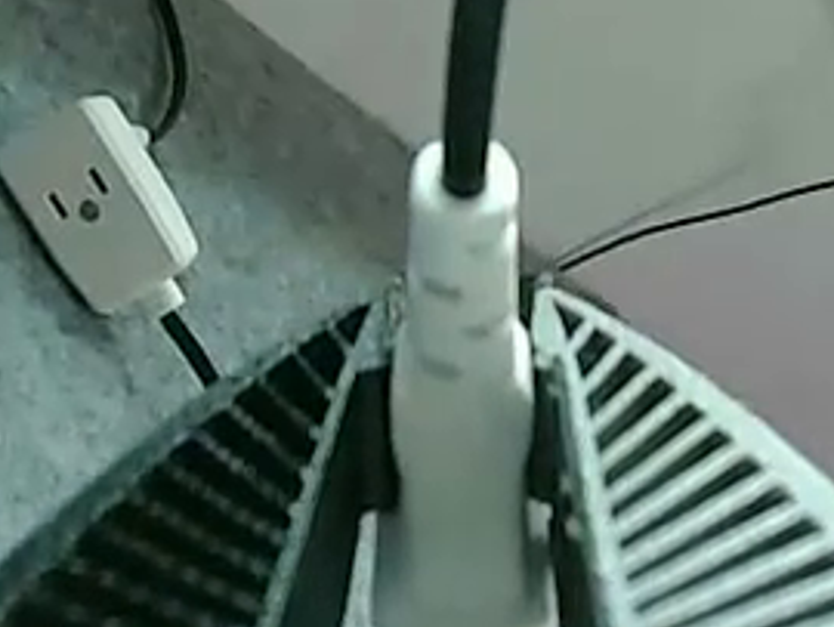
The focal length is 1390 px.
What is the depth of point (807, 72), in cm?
69.4
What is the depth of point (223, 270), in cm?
45.1
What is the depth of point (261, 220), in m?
0.498
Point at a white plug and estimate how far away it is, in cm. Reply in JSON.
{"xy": [94, 199], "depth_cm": 35.1}
